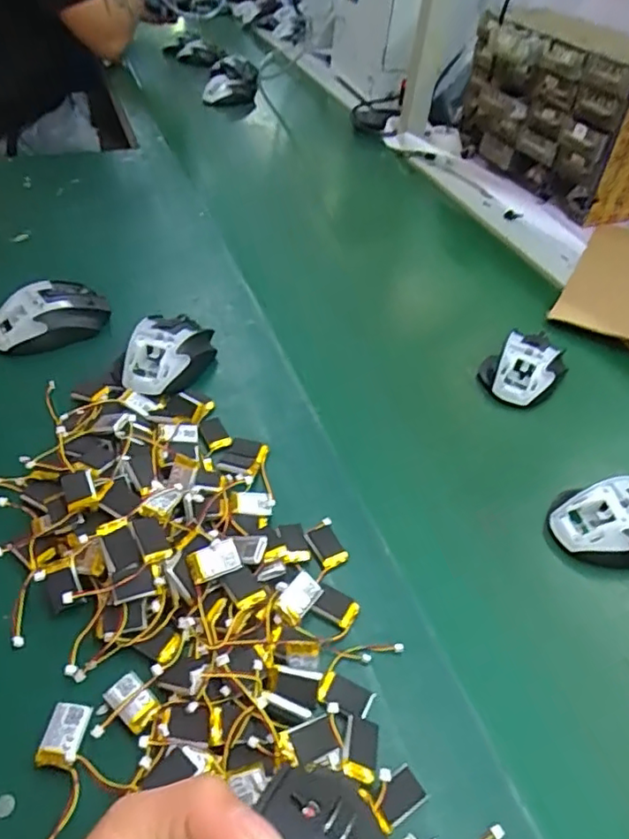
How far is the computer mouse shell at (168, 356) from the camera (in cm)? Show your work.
Opposite edges: (122, 357), (216, 357)
Physical span: about 8.8 cm
Apparent span = 216 - 122 = 94 px
Focal length: about 590 px
Distance from the camera = focal length * physical span / apparent span = 590 * 8.8 / 94 = 55.2 cm
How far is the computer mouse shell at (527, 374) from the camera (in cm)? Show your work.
Opposite edges: (549, 340), (494, 399)
Physical span: about 8.2 cm
Apparent span = sqrt((549 - 494)^2 + (399 - 340)^2) = 81 px
Distance from the camera = focal length * physical span / apparent span = 590 * 8.2 / 81 = 59.7 cm
